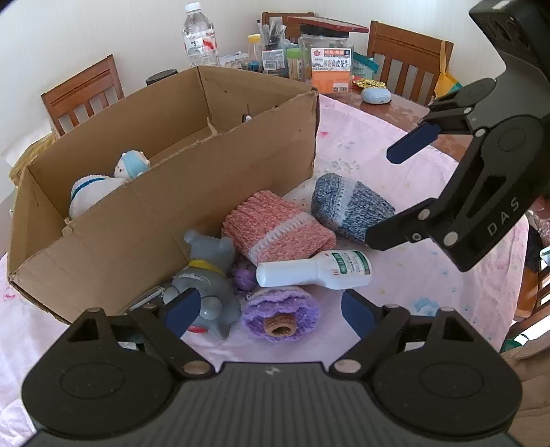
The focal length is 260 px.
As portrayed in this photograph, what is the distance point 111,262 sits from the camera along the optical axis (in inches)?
6.02

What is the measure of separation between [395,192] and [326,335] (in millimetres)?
175

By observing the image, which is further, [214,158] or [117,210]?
[214,158]

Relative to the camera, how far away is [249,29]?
1.17 meters

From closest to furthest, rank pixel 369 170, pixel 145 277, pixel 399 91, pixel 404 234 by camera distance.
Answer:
pixel 404 234
pixel 145 277
pixel 369 170
pixel 399 91

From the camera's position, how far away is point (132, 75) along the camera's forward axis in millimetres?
940

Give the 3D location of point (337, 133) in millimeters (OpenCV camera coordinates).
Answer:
(93, -139, 339)

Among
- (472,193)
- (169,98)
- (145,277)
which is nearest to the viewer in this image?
(472,193)

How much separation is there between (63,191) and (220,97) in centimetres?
25.9

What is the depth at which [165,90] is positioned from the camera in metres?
0.29

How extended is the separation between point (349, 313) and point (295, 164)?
16.1 centimetres

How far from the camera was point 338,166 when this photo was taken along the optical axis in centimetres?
28.6

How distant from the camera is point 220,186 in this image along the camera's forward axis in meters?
0.19

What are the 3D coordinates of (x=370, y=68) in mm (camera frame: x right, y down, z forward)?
(287, -475, 596)

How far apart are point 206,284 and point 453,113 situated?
21.4cm

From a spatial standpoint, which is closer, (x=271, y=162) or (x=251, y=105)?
(x=271, y=162)

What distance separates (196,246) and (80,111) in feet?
3.96

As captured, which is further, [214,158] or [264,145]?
[264,145]

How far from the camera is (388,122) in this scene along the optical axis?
0.36 meters

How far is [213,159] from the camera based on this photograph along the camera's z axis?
0.17 m

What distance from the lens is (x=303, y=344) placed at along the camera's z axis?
171 mm

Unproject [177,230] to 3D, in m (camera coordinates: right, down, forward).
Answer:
(-0.071, -0.001, 0.183)
